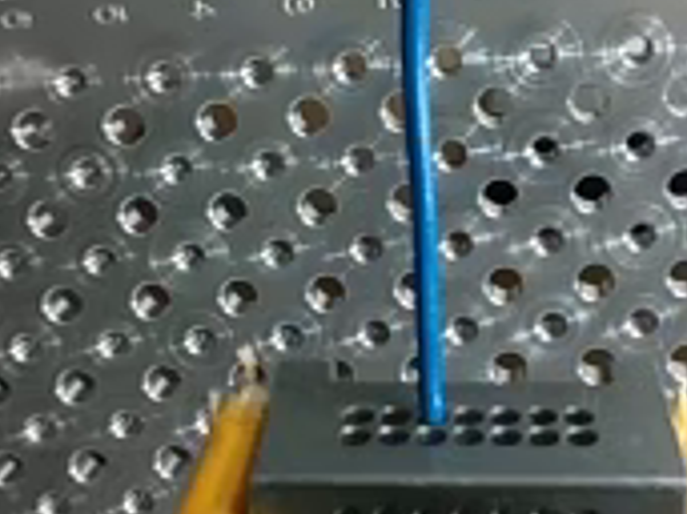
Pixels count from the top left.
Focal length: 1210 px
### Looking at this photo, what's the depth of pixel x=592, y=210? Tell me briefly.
25.8 centimeters from the camera.

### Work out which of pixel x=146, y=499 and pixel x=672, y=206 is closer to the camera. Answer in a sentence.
Pixel x=672, y=206 is closest.

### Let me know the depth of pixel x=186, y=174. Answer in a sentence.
Its depth is about 26.9 centimeters.

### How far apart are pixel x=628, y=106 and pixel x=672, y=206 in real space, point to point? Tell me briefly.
About 2.4 centimeters, straight-line.

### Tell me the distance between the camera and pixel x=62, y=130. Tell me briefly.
26.9 centimeters.

